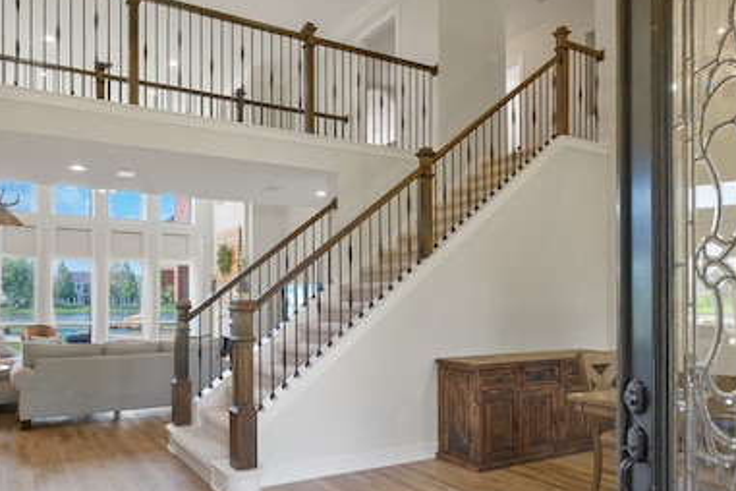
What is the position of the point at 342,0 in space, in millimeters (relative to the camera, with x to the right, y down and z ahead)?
(-415, -3337, 8300)

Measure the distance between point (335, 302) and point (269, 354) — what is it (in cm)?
91

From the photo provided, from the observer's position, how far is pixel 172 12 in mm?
8726

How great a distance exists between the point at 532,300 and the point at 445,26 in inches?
144

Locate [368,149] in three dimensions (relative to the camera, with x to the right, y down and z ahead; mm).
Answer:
(-42, -989, 6238)

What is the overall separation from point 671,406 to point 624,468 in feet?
0.60

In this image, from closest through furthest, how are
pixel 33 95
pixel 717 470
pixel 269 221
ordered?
1. pixel 717 470
2. pixel 33 95
3. pixel 269 221

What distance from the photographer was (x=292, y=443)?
4046 mm

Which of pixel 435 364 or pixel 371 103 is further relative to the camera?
pixel 371 103

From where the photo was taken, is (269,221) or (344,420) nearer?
(344,420)

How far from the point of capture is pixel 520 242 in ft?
18.2

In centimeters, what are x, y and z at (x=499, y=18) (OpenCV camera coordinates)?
(161, -287, 797)

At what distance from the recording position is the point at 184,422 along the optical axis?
4.86 metres

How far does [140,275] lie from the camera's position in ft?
38.8

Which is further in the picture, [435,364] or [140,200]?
[140,200]

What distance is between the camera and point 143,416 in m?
6.08

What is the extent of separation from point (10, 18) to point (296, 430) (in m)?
7.88

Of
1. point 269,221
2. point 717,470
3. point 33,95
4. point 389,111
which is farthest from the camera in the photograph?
point 269,221

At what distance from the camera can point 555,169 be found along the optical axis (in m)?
5.85

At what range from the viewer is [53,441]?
486cm

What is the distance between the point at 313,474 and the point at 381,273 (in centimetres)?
247

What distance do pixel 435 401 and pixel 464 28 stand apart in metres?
4.83

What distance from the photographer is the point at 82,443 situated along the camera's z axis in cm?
481
